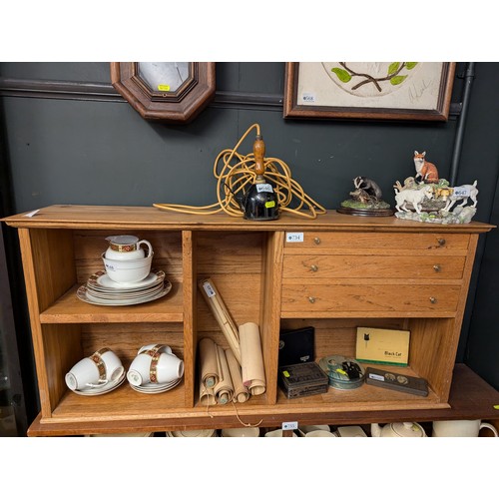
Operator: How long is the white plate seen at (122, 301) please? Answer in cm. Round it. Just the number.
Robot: 23
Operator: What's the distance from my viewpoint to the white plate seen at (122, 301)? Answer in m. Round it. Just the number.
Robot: 1.00
